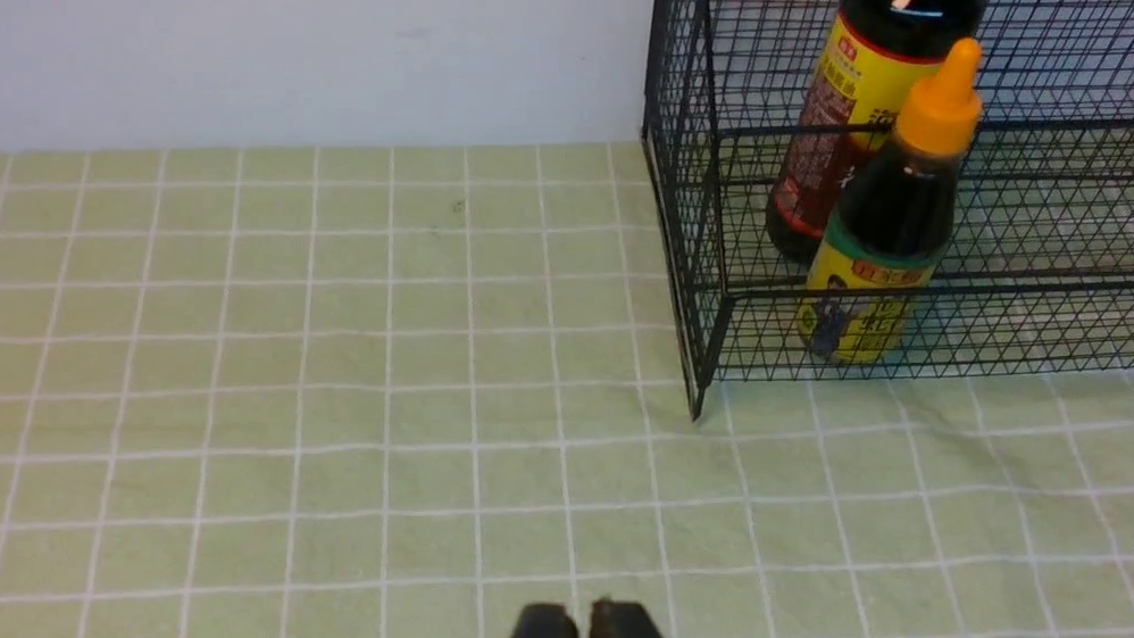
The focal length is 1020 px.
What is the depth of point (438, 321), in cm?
60.3
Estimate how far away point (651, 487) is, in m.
0.550
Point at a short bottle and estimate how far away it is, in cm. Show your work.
Pixel: (889, 228)
Edge pixels: (856, 177), (952, 226)
Size in pixels = √((952 − 856)² + (226 − 177)²) = 108 px
True size ≈ 4.9 cm
Distance = focal length × true size / size in pixels = 1020 × 4.9 / 108 = 46.3 cm
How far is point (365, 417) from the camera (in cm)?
56.7
